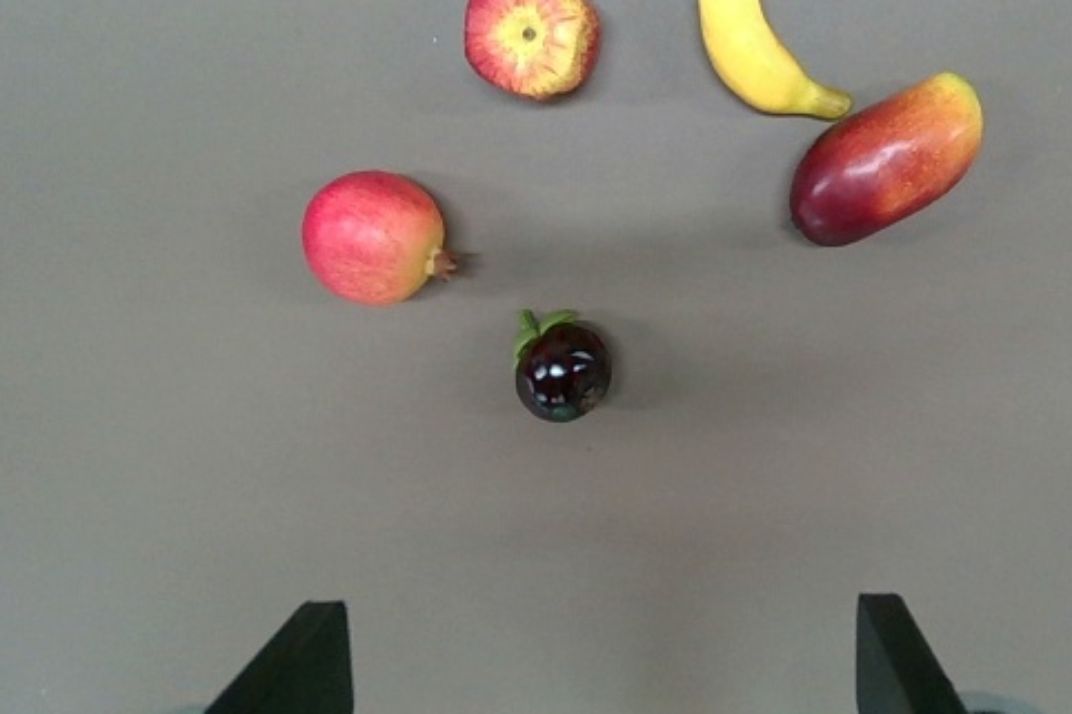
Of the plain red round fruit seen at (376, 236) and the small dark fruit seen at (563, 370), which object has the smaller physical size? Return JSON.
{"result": "small dark fruit"}
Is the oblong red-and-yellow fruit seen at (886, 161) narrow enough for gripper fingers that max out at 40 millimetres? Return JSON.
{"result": false}
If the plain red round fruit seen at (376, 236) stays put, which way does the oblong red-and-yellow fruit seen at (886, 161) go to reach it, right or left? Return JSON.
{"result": "left"}
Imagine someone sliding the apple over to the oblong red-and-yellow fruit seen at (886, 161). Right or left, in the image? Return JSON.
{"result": "right"}
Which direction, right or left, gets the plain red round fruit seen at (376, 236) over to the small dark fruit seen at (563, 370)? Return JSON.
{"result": "right"}
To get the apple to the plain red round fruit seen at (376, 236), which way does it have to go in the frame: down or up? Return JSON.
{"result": "down"}
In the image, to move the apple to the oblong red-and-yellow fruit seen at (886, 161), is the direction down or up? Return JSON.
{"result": "down"}
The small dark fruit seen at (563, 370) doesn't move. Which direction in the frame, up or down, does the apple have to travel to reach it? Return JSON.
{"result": "down"}
